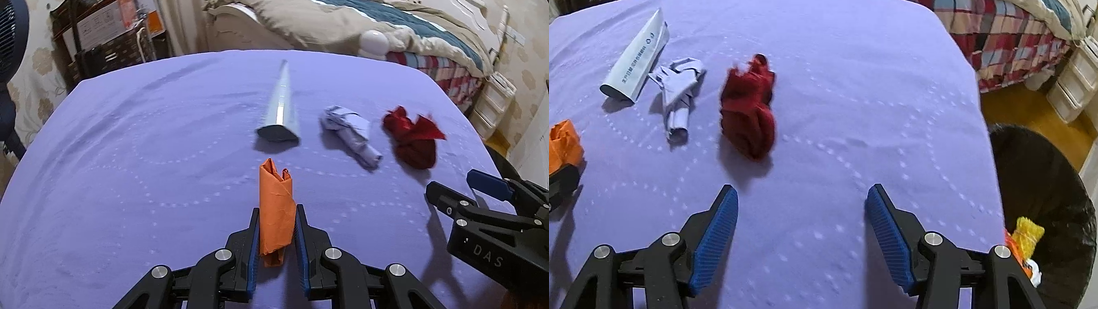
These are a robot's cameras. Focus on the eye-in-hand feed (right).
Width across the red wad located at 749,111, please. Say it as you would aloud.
twenty-five millimetres
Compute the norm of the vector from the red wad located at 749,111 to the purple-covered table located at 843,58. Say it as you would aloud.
one hundred four millimetres
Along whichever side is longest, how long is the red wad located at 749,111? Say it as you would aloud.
forty-eight millimetres
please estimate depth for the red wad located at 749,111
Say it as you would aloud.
one hundred fifteen millimetres
